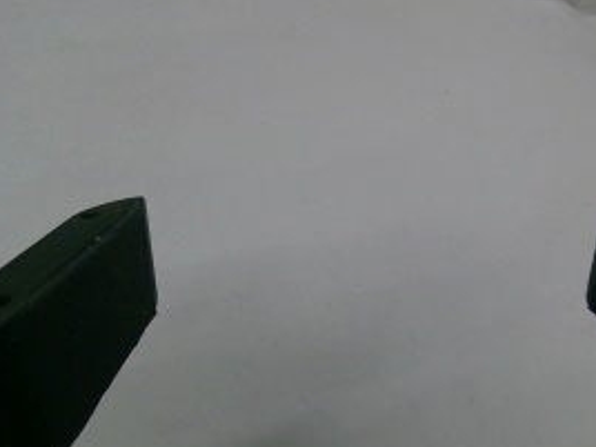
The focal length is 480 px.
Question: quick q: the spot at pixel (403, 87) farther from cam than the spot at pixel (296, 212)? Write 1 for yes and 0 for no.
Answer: 1

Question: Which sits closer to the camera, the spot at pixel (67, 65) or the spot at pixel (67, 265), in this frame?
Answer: the spot at pixel (67, 265)

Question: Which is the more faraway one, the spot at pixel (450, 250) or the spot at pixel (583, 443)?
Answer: the spot at pixel (450, 250)

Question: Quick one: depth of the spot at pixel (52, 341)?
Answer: 6.8 cm

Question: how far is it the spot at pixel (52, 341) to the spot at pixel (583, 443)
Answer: 14.1 cm

